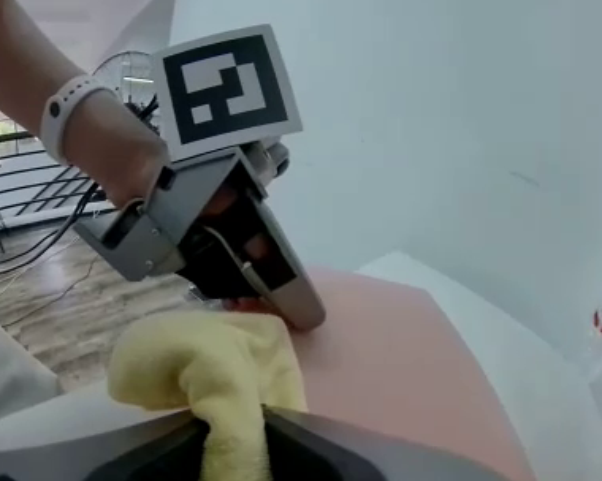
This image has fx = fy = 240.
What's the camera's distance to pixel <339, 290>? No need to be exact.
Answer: 0.26 m
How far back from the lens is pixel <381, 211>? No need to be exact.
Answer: 0.80 m
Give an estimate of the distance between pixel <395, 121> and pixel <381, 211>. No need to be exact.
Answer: 0.28 m
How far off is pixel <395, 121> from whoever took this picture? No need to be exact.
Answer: 0.74 m
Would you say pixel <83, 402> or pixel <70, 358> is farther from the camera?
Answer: pixel <70, 358>
